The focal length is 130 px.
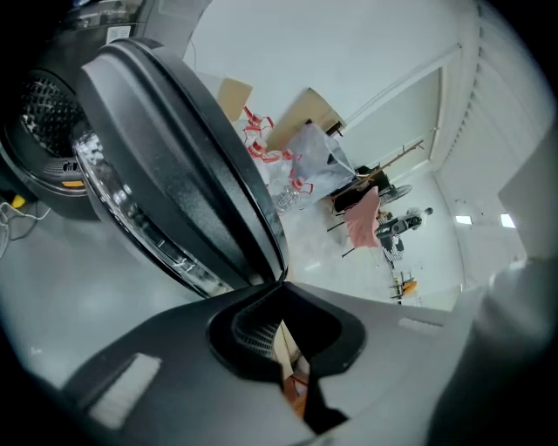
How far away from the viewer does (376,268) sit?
8.881 ft

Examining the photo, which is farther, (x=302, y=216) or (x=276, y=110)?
(x=302, y=216)

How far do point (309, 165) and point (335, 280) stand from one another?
146.1 cm

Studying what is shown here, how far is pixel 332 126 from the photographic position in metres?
1.040

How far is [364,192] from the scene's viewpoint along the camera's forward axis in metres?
1.745

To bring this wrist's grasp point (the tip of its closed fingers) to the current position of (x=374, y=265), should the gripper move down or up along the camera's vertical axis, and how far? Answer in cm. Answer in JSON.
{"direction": "down", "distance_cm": 101.4}

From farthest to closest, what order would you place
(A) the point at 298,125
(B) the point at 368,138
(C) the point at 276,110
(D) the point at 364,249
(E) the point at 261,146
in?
(D) the point at 364,249 > (B) the point at 368,138 > (A) the point at 298,125 > (C) the point at 276,110 > (E) the point at 261,146

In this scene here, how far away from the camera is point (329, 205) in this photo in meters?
2.211

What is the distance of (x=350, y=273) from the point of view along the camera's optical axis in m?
1.882

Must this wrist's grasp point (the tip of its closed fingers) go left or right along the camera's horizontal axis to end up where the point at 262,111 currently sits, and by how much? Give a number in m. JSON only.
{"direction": "left", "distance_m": 0.145}

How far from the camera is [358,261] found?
2225mm

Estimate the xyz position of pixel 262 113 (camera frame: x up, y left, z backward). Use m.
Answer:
(0.839, 0.139, -0.853)

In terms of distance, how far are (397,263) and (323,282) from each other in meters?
4.034

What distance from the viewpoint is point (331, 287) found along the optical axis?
1503 mm

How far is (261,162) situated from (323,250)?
1.446 metres

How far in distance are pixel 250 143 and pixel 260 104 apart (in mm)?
584

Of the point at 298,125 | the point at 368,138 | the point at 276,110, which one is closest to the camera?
the point at 276,110

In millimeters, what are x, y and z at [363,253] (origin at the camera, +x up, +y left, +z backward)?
(-695, -1735, -2470)

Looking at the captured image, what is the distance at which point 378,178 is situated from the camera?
167.0cm

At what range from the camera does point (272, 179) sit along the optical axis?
2.834 feet

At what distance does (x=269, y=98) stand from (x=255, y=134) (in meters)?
0.556

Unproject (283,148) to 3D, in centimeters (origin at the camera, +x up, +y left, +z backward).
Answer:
(73.4, -3.1, -122.8)

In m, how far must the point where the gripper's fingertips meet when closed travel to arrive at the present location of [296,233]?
1.394

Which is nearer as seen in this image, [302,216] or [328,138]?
[328,138]

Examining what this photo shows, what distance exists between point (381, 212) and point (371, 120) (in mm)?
3870

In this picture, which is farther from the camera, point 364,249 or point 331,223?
point 364,249

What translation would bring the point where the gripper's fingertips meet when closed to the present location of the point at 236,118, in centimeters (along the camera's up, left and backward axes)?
(81.2, 33.1, -68.4)
